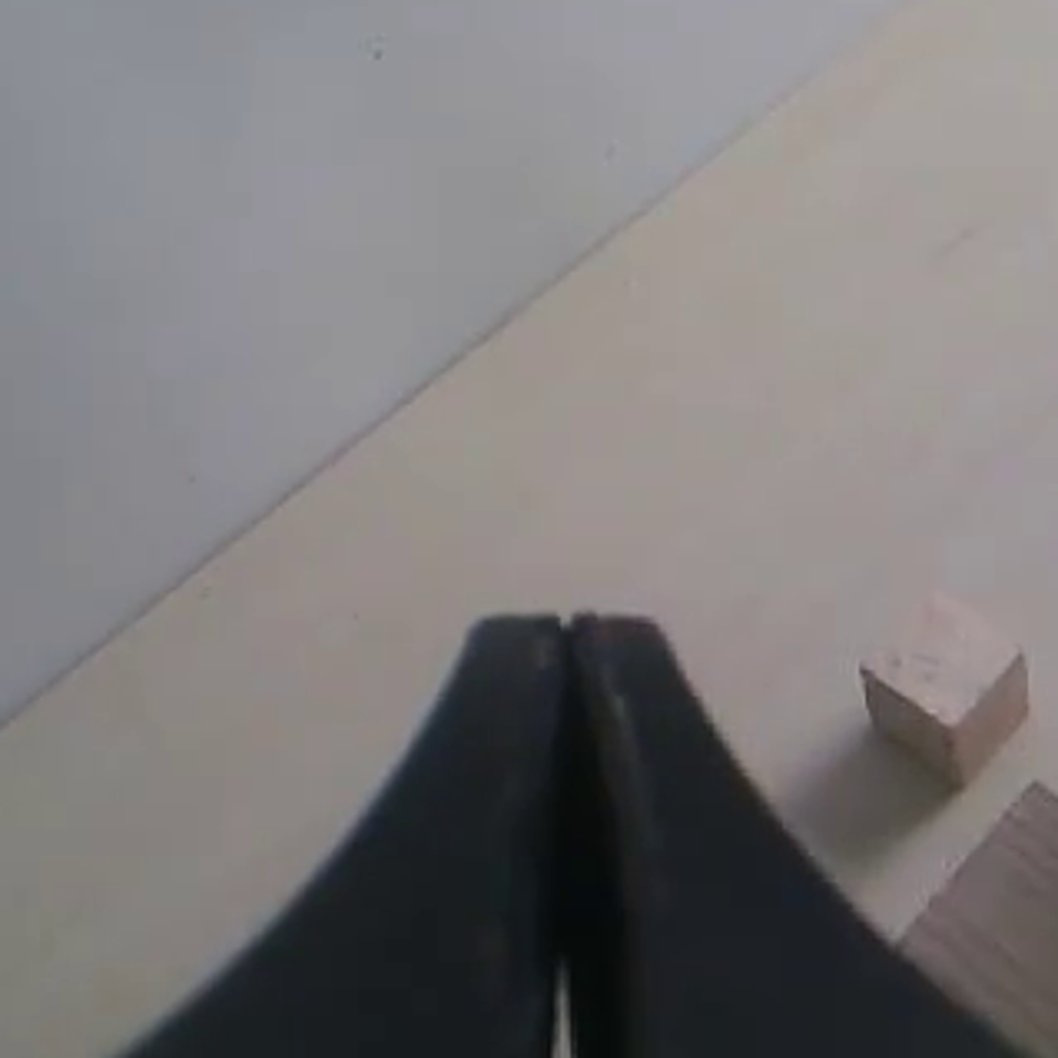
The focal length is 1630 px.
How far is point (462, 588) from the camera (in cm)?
67.3
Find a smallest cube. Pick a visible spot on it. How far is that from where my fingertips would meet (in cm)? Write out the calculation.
Where the fingertips would meet: pixel (587, 739), depth ≈ 12.0 cm
Smallest cube: pixel (950, 691), depth ≈ 53.9 cm
Ahead = object depth - fingertip depth = 53.9 - 12.0 = 41.9 cm
Right of the fingertips ≈ 12.5 cm
Down from the fingertips ≈ 9.6 cm
Straight-line distance = √(ahead² + right² + down²) = √(41.9² + 12.5² + 9.6²) = 44.8 cm
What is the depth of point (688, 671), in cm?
61.8
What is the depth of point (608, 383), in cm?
73.2
